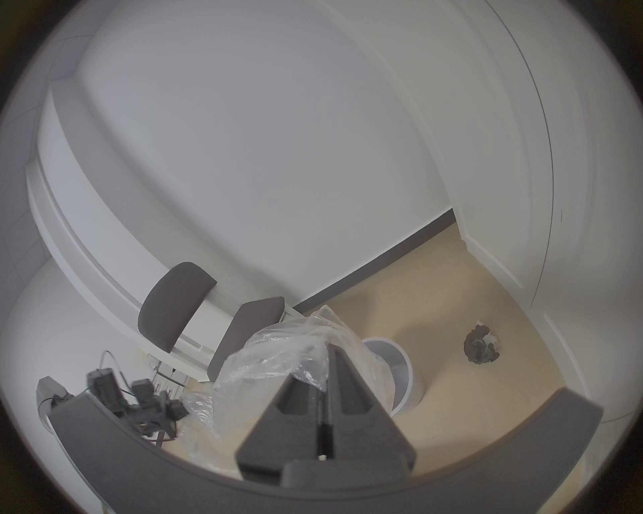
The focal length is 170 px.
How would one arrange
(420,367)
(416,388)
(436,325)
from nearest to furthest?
1. (416,388)
2. (420,367)
3. (436,325)

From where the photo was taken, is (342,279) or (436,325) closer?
(436,325)

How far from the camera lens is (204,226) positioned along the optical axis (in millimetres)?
796

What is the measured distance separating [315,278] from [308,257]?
14.6 cm

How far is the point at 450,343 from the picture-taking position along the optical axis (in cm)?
47.7

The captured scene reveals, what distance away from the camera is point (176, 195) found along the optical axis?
0.691 meters

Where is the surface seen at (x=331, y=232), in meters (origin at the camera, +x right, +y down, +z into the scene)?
(0.040, -0.124, 0.828)

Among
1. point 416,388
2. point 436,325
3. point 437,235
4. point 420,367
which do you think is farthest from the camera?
point 437,235

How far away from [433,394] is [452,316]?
28.4 centimetres

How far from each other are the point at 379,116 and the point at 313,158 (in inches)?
12.20

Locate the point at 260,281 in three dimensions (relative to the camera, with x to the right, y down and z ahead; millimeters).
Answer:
(-374, 141, 1008)

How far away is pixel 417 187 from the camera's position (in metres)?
0.695

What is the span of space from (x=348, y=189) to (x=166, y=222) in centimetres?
92.4

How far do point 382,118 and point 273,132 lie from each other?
43.0 cm

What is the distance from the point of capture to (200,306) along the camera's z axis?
733 mm

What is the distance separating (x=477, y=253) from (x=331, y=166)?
2.268 feet

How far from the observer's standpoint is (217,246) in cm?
86.7

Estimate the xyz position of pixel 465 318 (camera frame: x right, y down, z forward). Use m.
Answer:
(0.512, 0.216, 0.493)

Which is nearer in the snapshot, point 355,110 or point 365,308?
point 355,110

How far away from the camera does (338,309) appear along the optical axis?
97.6 cm

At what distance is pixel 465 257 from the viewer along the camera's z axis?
0.634m

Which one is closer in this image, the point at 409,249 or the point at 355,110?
the point at 355,110

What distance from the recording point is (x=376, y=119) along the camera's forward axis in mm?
542
